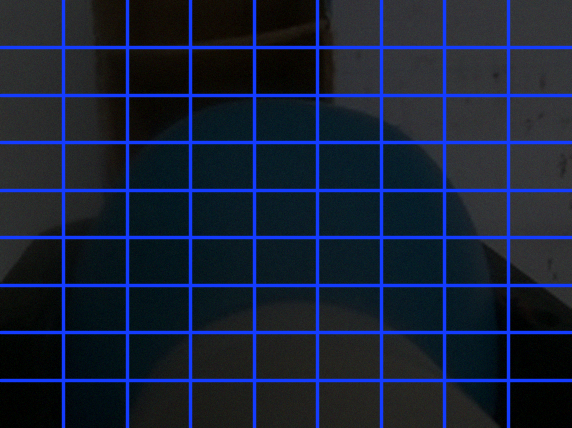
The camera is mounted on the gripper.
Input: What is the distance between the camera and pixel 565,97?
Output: roughly 0.432 metres
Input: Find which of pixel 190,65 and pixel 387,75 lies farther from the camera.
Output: pixel 387,75
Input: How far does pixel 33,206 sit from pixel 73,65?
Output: roughly 0.109 metres
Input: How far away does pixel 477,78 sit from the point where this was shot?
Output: roughly 0.425 metres
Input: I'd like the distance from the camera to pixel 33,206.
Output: roughly 0.411 metres
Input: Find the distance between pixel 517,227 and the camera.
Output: roughly 0.435 metres
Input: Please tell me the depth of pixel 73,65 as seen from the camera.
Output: roughly 0.402 metres
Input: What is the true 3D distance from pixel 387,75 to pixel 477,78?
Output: roughly 0.062 metres
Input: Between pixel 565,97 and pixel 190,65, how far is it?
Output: roughly 0.280 metres
